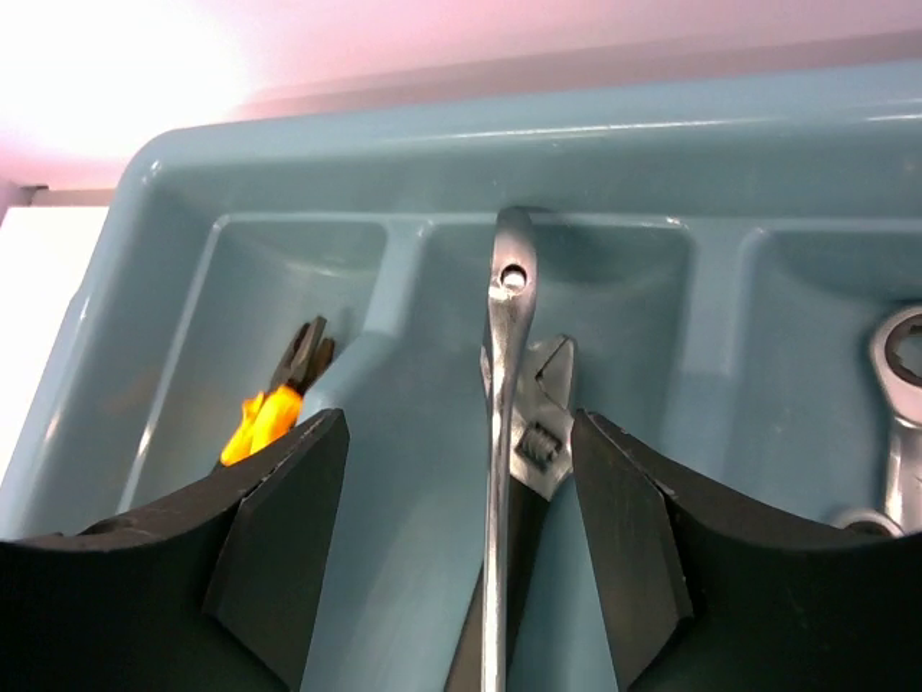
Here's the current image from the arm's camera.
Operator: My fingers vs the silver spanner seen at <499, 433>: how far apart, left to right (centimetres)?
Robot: 1.4 right
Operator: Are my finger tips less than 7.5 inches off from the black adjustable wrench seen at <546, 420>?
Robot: Yes
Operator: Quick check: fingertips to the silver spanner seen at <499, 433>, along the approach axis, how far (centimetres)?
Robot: 1.8
